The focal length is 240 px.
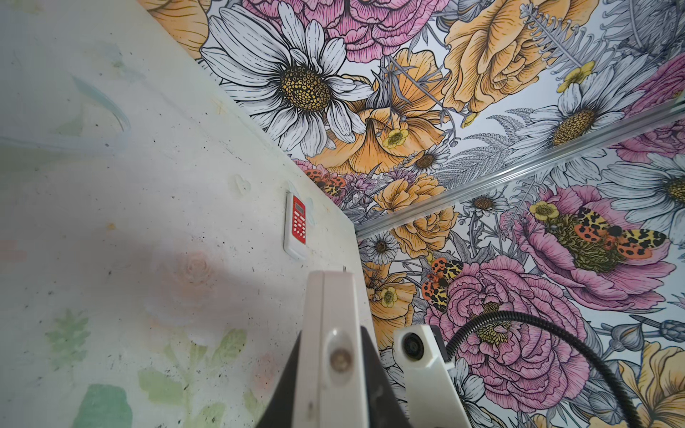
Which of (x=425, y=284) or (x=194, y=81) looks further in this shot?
(x=425, y=284)

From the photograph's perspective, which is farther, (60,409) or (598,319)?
(598,319)

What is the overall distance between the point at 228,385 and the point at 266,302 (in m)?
0.106

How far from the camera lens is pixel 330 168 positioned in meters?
0.657

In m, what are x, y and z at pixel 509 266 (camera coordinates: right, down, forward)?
(0.506, 0.163, 0.691)

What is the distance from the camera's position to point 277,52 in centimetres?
41.3

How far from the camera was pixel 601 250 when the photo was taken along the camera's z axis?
61.2 centimetres

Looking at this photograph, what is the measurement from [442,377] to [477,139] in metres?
0.625

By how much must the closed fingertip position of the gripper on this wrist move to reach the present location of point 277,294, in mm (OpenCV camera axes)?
(-88, 79, 283)

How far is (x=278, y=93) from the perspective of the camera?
470mm

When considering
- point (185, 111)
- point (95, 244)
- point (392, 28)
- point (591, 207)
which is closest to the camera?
point (95, 244)

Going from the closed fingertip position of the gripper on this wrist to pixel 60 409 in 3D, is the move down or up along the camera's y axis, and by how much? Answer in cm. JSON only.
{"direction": "down", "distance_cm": 7.2}

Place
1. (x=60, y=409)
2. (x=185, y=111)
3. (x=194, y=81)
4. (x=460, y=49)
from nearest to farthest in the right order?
1. (x=60, y=409)
2. (x=185, y=111)
3. (x=194, y=81)
4. (x=460, y=49)

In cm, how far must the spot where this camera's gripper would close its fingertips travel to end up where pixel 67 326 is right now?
20.4

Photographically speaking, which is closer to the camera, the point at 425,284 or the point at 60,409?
the point at 60,409

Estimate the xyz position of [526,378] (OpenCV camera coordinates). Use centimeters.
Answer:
(46.9, 39.2, 58.5)

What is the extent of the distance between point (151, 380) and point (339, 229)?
55.2cm

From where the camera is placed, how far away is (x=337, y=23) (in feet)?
1.288

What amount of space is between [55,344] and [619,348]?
93.0 centimetres

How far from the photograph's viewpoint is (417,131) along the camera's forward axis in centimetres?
60.3

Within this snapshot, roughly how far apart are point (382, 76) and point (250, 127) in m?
0.278

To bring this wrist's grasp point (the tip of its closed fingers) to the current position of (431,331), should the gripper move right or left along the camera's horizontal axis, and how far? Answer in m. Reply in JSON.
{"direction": "right", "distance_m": 0.091}

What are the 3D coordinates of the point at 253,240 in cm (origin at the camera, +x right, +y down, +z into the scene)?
(-12.6, 5.1, 37.3)

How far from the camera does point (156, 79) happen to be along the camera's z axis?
1.039 feet

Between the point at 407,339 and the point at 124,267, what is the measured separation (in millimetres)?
263

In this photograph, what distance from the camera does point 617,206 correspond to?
24.86 inches

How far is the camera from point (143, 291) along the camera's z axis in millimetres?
219
